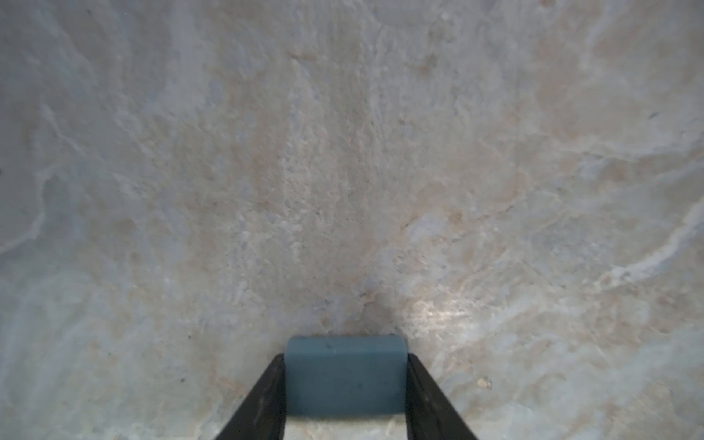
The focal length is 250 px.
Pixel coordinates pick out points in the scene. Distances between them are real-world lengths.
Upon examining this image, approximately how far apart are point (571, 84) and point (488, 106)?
2.9cm

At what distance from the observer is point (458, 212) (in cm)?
9.0

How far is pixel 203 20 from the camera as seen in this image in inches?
3.17

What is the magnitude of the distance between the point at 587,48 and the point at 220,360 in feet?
0.553

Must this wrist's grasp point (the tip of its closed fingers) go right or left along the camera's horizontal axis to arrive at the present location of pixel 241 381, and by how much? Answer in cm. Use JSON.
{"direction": "left", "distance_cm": 4.2}

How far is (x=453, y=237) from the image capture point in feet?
0.299

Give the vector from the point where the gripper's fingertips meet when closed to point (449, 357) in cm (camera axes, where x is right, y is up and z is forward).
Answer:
(4.1, 0.1, 0.3)

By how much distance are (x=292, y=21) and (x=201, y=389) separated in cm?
13.1

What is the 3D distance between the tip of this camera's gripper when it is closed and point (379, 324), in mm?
19

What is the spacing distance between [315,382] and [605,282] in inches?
4.53

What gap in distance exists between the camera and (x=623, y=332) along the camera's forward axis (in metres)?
0.097

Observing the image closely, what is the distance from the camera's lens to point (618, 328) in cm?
9.7

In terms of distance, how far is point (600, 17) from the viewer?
0.269ft

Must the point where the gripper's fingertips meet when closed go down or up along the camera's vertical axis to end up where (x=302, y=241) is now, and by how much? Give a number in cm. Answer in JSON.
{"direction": "up", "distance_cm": 4.4}

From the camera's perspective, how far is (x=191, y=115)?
0.084 meters

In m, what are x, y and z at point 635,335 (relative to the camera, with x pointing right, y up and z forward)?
(0.114, -0.042, 0.098)

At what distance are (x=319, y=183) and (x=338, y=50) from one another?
0.042 meters

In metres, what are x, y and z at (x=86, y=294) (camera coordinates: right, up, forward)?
(-0.098, -0.025, 0.092)

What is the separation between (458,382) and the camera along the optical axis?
0.326 feet

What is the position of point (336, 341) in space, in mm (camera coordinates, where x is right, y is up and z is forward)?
(-4, -41, 91)

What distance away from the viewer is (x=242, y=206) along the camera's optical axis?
88 millimetres

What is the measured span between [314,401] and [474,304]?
0.068m
